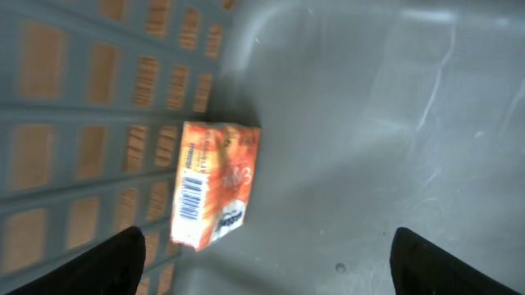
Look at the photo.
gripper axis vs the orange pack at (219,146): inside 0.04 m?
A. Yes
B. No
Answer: A
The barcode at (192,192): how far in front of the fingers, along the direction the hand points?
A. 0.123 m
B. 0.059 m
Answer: B
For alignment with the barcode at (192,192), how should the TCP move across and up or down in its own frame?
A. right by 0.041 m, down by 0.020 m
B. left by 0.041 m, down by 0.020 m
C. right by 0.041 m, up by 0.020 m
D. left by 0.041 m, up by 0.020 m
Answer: B
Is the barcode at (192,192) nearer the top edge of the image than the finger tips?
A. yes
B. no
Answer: A
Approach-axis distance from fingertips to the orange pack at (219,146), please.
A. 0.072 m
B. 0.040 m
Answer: A
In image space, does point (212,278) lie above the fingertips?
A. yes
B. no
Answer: B
